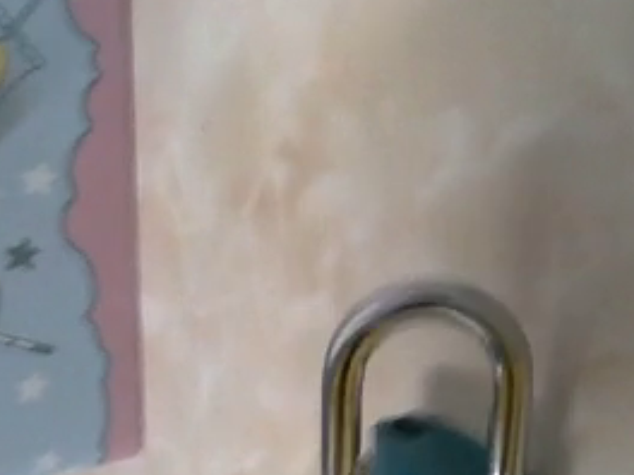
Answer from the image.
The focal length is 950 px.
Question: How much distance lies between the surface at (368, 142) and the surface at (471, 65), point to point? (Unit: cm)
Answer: Straight line: 2.2 cm.

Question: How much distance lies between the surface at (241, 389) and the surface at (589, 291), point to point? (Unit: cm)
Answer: Straight line: 8.7 cm.

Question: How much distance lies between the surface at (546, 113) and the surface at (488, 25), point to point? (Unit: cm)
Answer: Straight line: 1.2 cm.

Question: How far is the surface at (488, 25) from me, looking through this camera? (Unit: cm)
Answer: Maybe 10.1 cm.

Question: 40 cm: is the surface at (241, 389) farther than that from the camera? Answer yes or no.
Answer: No.

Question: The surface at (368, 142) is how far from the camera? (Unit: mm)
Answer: Maybe 122 mm.

